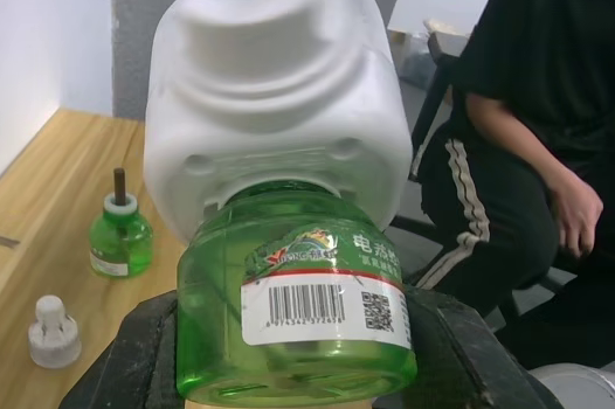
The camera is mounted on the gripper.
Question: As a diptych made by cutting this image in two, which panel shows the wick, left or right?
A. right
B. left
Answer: B. left

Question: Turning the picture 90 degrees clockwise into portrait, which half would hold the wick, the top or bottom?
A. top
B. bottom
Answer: A. top

